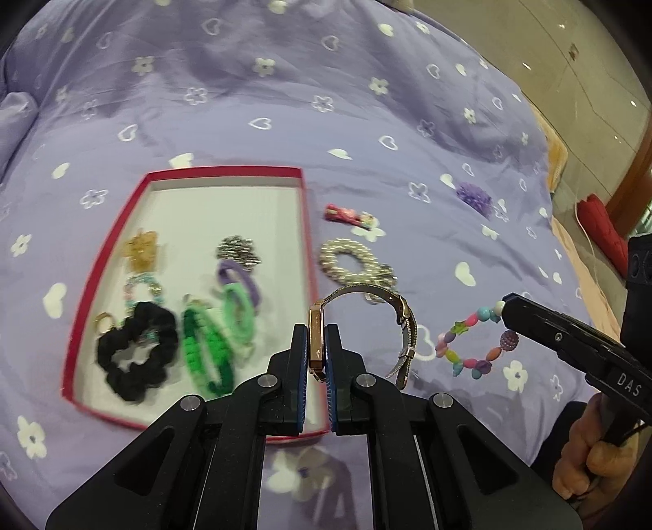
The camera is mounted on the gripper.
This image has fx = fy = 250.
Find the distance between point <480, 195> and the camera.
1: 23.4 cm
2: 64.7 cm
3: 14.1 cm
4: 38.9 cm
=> 4
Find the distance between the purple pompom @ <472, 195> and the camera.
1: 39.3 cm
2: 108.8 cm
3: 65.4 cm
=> 1
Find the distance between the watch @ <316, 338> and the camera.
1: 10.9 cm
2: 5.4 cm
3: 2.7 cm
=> 1
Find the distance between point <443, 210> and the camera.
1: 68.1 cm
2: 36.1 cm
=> 2
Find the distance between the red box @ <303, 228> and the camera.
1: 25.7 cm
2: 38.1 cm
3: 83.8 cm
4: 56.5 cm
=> 1
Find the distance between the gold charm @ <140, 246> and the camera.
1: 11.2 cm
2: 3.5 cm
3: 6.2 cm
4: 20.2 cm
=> 4
